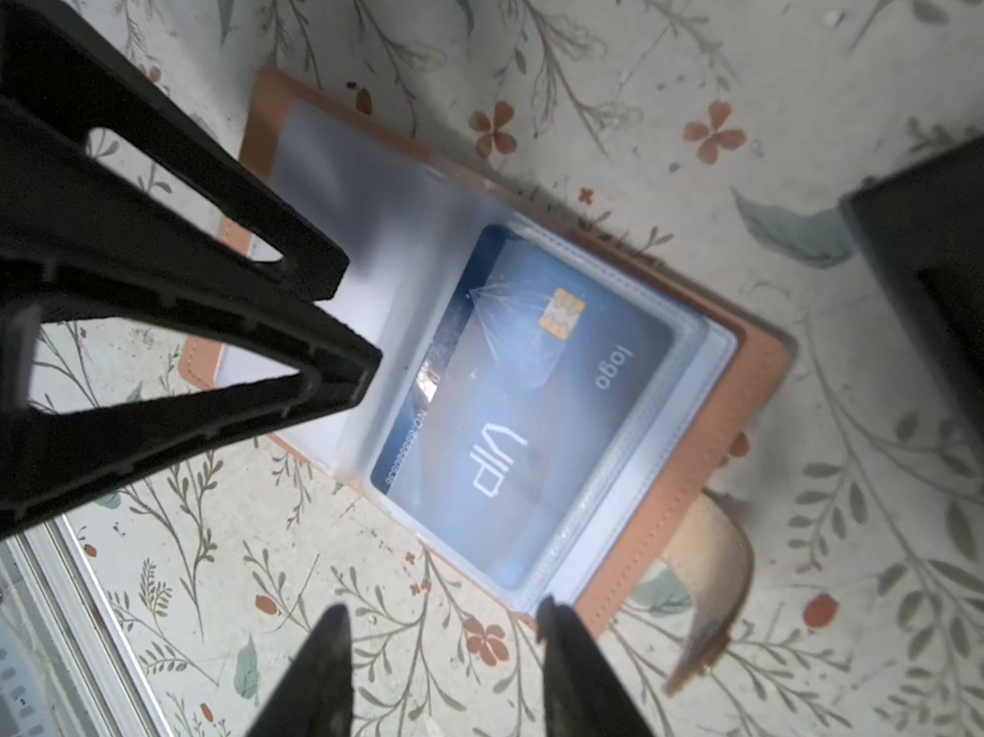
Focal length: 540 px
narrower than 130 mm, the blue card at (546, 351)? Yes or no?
Yes.
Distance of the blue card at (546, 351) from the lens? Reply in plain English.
I'd estimate 142 mm.
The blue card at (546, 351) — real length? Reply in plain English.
Around 85 mm, longest side.
